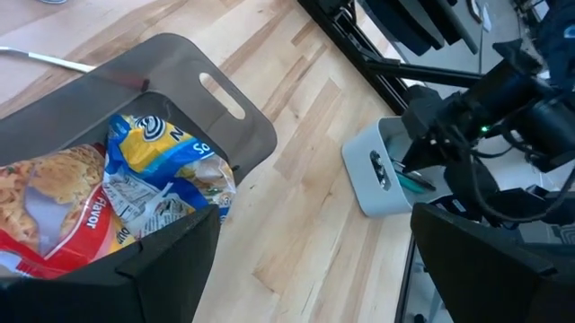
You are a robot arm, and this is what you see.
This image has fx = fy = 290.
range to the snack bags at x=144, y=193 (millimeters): 181
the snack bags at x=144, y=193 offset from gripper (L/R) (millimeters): left 102
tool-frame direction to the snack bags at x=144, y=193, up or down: down
